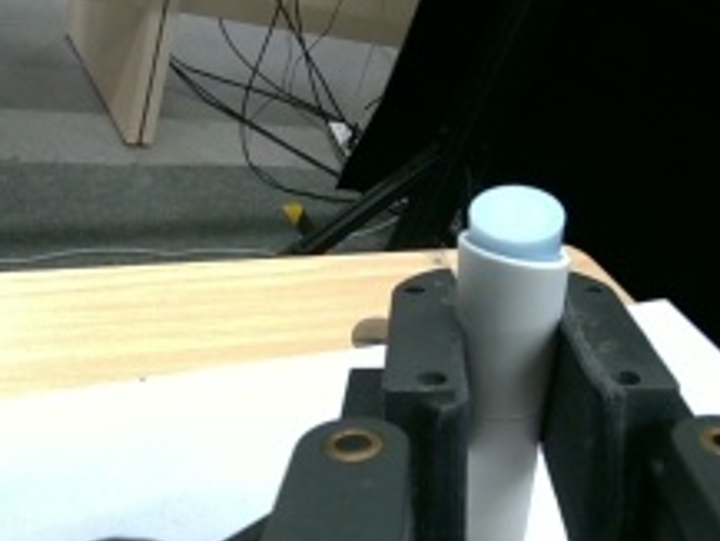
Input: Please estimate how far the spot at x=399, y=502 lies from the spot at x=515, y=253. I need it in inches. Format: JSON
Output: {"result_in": 1.5}
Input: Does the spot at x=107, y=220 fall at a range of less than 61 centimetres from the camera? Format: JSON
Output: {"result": false}
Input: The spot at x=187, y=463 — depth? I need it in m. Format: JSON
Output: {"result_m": 0.299}
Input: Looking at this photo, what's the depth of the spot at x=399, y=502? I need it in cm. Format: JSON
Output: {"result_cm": 6.3}
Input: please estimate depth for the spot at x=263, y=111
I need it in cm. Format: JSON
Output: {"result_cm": 204.7}
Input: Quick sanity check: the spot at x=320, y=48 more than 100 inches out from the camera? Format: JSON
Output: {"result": false}
